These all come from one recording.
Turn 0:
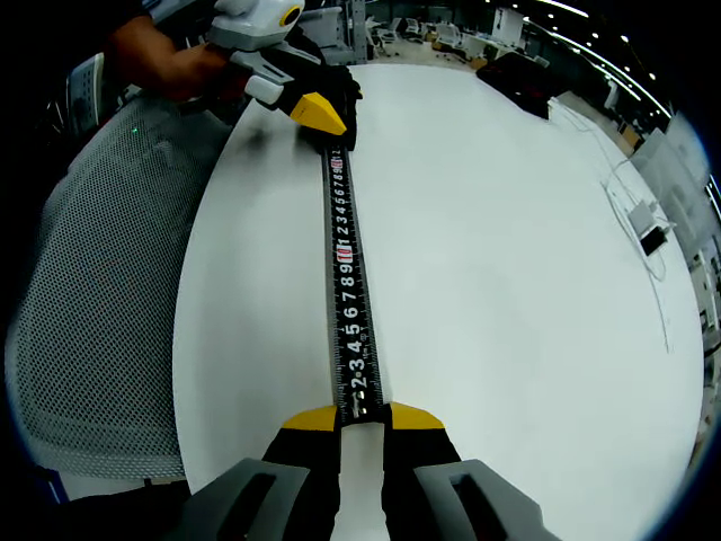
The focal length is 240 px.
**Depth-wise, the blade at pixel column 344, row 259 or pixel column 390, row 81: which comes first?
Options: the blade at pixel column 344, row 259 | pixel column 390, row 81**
the blade at pixel column 344, row 259

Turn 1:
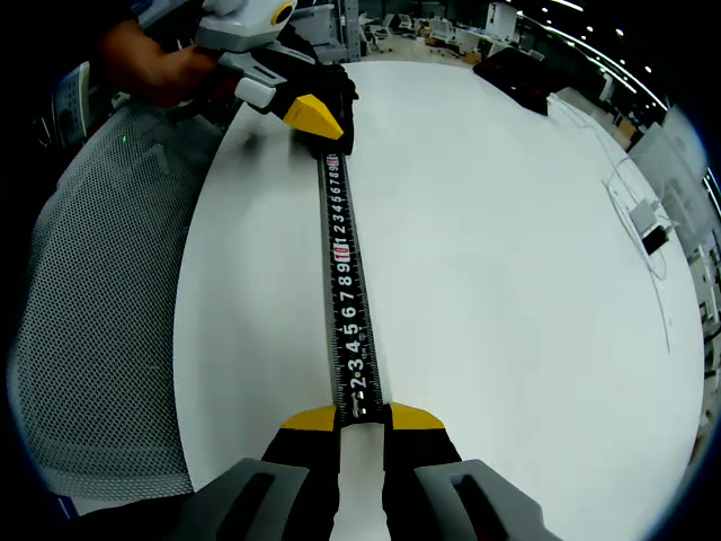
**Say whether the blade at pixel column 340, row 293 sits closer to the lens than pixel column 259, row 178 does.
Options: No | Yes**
Yes

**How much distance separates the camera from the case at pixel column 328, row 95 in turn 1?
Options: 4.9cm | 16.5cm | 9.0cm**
16.5cm

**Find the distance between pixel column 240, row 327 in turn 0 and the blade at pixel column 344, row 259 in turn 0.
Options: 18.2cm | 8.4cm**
8.4cm

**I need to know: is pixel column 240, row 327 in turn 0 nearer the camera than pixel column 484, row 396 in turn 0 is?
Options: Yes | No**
No

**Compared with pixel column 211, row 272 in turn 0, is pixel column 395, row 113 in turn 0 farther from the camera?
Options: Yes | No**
Yes

